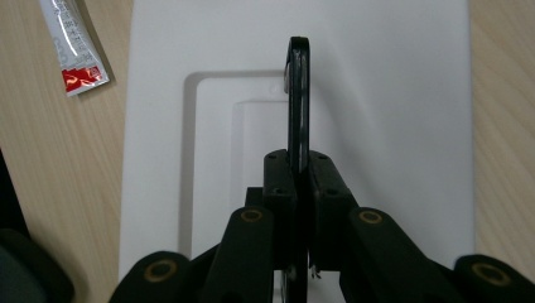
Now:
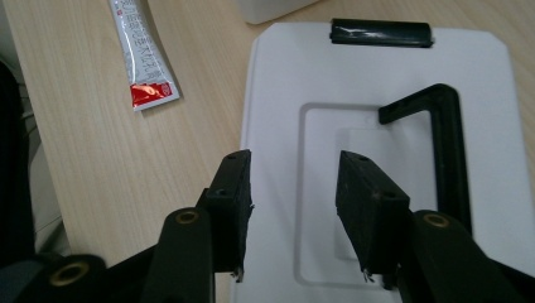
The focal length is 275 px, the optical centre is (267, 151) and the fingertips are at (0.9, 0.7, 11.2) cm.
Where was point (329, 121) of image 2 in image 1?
[226, 93]
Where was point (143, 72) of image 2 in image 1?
[71, 57]
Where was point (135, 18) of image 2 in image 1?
[58, 0]
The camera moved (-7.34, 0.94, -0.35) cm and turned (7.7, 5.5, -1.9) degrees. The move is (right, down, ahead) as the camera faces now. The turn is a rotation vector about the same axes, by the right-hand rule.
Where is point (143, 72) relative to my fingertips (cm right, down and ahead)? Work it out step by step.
Same point in image 1: (71, 57)
Lens distortion: small
Corrected for the turn = (71, 57) rotated by (-7.7, -5.5, 1.9) degrees = (40, 84)
Disparity in x = 40 - 143 = -103 px
Pixels from centre = 40 - 267 = -227 px
Depth = (focal length * move right - pixels from centre * move ahead) / disparity = (275 * (-7.34) - (-227) * (-0.35)) / (-103) = (-2018.5 - 79.45) / (-103) = -2097.95 / (-103) = 20.4 cm
Right of the camera = (x - centre x) * depth / focal length = (143 - 267) * 20.4 / 275 = -9.2 cm
Down from the camera = (y - centre y) * depth / focal length = (72 - 151) * 20.4 / 275 = -5.9 cm
From the fingertips = (right, down, depth) - fingertips = (-9.2, -5.9, 20.4) - (0.9, 0.7, 11.2) = (-10.1, -6.6, 9.2) cm
Between the fingers? no
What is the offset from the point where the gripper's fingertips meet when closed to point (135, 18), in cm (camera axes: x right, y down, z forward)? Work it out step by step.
Same point in image 1: (58, 0)
Lens distortion: small
Corrected for the turn = (58, 0) rotated by (-7.7, -5.5, 1.9) degrees = (34, 28)
Disparity in x = 34 - 135 = -101 px
Pixels from centre = 34 - 267 = -233 px
Depth = (focal length * move right - pixels from centre * move ahead) / disparity = (275 * (-7.34) - (-233) * (-0.35)) / (-101) = (-2018.5 - 81.55) / (-101) = -2100.05 / (-101) = 20.8 cm
Right of the camera = (x - centre x) * depth / focal length = (135 - 267) * 20.8 / 275 = -10.0 cm
Down from the camera = (y - centre y) * depth / focal length = (18 - 151) * 20.8 / 275 = -10.1 cm
From the fingertips = (right, down, depth) - fingertips = (-10.0, -10.1, 20.8) - (0.9, 0.7, 11.2) = (-10.9, -10.8, 9.6) cm
Between the fingers? no
